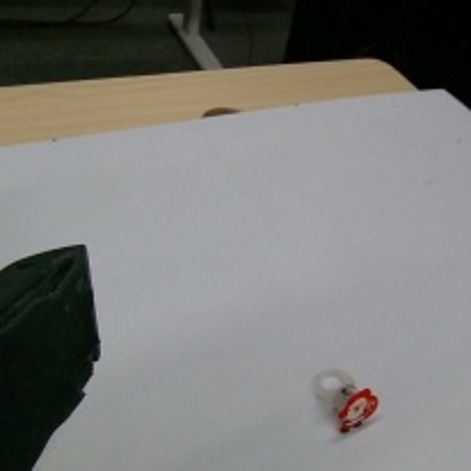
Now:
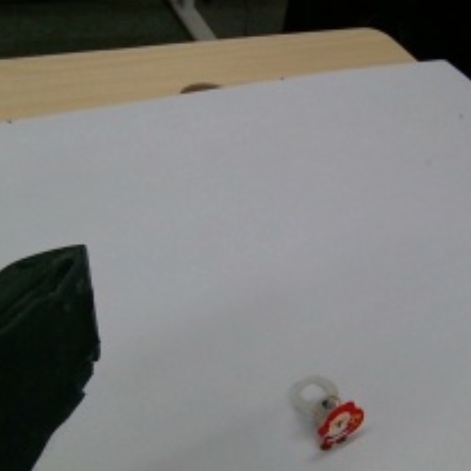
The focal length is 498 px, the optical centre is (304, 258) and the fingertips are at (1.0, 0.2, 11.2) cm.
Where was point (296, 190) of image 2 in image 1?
[309, 206]
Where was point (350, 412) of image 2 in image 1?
[367, 398]
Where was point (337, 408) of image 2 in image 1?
[355, 394]
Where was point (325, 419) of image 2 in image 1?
[345, 404]
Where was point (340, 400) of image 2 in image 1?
[357, 388]
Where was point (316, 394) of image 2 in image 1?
[335, 384]
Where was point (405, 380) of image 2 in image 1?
[415, 374]
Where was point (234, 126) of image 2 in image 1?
[253, 148]
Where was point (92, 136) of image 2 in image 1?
[127, 154]
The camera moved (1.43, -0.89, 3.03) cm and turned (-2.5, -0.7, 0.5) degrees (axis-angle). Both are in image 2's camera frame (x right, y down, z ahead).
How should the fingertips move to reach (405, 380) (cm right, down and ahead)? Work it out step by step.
In image 1: (415, 374)
Lens distortion: small
With the camera's turn undone = (415, 374) rotated by (2.5, 0.7, -0.5) degrees = (421, 351)
Parallax in y = 351 - 380 = -29 px
Pixels from centre = 351 - 258 = 93 px
Depth = (focal length · move down - pixels from centre · move ahead) / parallax = (498 · (-0.89) - 93 · 3.03) / (-29) = (-443.22 - 281.79) / (-29) = -725.01 / (-29) = 25.0 cm
Right of the camera = (x - centre x) · depth / focal length = (405 - 304) · 25.0 / 498 = 5.1 cm
Down from the camera = (y - centre y) · depth / focal length = (380 - 258) · 25.0 / 498 = 6.1 cm
Offset = (right, down, depth) - fingertips = (5.1, 6.1, 25.0) - (1.0, 0.2, 11.2) = (4.1, 5.9, 13.8) cm
Between the fingers? no
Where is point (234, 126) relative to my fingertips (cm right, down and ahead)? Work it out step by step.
In image 1: (253, 148)
Lens distortion: small
With the camera's turn undone = (253, 148) rotated by (2.5, 0.7, -0.5) degrees = (258, 126)
Parallax in x = 258 - 234 = 24 px
Pixels from centre = 258 - 304 = -46 px
Depth = (focal length · move right - pixels from centre · move ahead) / parallax = (498 · 1.43 - (-46) · 3.03) / 24 = (712.14 - (-139.38)) / 24 = 851.52 / 24 = 35.5 cm
Right of the camera = (x - centre x) · depth / focal length = (234 - 304) · 35.5 / 498 = -5.0 cm
Down from the camera = (y - centre y) · depth / focal length = (126 - 258) · 35.5 / 498 = -9.4 cm
Offset = (right, down, depth) - fingertips = (-5.0, -9.4, 35.5) - (1.0, 0.2, 11.2) = (-6.0, -9.6, 24.3) cm
Between the fingers? no
